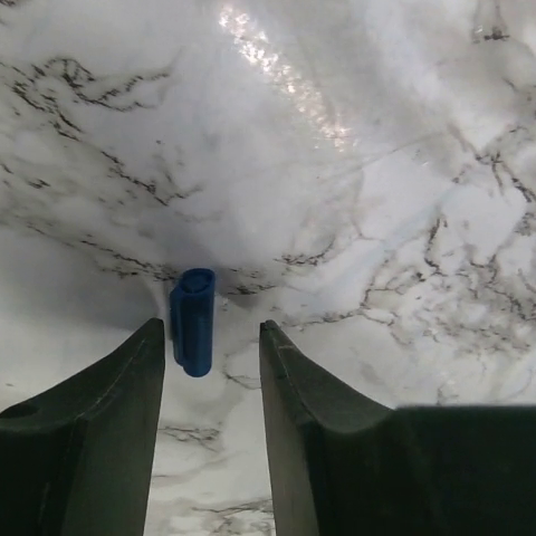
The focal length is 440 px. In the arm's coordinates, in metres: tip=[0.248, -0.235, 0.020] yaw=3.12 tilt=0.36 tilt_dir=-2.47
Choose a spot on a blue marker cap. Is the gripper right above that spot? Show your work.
Blue marker cap: at (194, 293)
Going straight down, the gripper lands at: (212, 328)
Error right in the picture ≈ -0.005 m
Error up in the picture ≈ 0.018 m
Picture right, in the arm's axes = (cos(yaw), sin(yaw)) = (cos(3.12), sin(3.12)) = (-1.000, 0.022)
Picture up, in the arm's axes = (-sin(yaw), cos(yaw)) = (-0.022, -1.000)
Move = error right · picture right + error up · picture up = -0.005 · (-1.000, 0.022) + 0.018 · (-0.022, -1.000) = (0.005, -0.018) m
Target = tip + move = (0.248, -0.235) + (0.005, -0.018) = (0.253, -0.253) m
Length of the move = √(0.005² + (-0.018)²) = 0.019 m
Lined up (within 0.02 m)? 0.019 < 0.02, so yes
